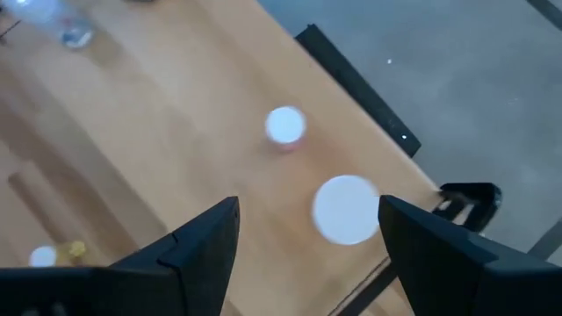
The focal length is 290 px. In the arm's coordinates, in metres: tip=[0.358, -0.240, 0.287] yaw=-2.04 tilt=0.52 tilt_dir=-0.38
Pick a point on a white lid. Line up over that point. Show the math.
White lid: at (346, 198)
Where the gripper would land: (309, 206)
Error right in the picture ≈ 0.025 m
Error up in the picture ≈ 0.005 m
Picture right, in the arm's axes = (cos(yaw), sin(yaw)) = (cos(-2.04), sin(-2.04)) = (-0.452, -0.892)
Picture up, in the arm's axes = (-sin(yaw), cos(yaw)) = (0.892, -0.452)
Move = error right × picture right + error up × picture up = 0.025 × (-0.452, -0.892) + 0.005 × (0.892, -0.452) = (-0.007, -0.025) m
Goal = tip + move = (0.358, -0.240) + (-0.007, -0.025) = (0.351, -0.265) m
Distance to move = √((-0.007)² + (-0.025)²) = 0.026 m
Lined up to begin with (within 0.02 m)? 0.026 ≥ 0.02, so no
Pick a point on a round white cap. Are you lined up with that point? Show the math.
Round white cap: at (44, 254)
Where the gripper would land: (309, 206)
Error right in the picture ≈ -0.314 m
Error up in the picture ≈ -0.059 m
Picture right, in the arm's axes = (cos(yaw), sin(yaw)) = (cos(-2.04), sin(-2.04)) = (-0.452, -0.892)
Picture up, in the arm's axes = (-sin(yaw), cos(yaw)) = (0.892, -0.452)
Move = error right × picture right + error up × picture up = -0.314 × (-0.452, -0.892) + (-0.059) × (0.892, -0.452) = (0.089, 0.307) m
Goal = tip + move = (0.358, -0.240) + (0.089, 0.307) = (0.447, 0.067) m
Distance to move = √(0.089² + 0.307²) = 0.320 m
Lined up (within 0.02 m)? 0.320 ≥ 0.02, so no
